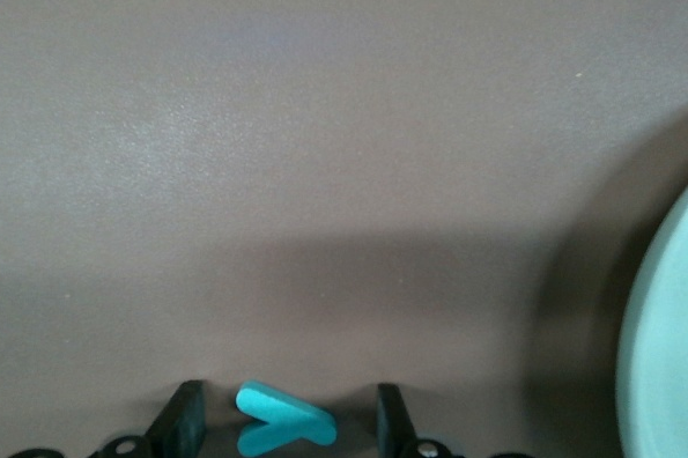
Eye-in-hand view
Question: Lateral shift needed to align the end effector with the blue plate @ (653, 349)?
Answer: Probably 10.5 cm to the right.

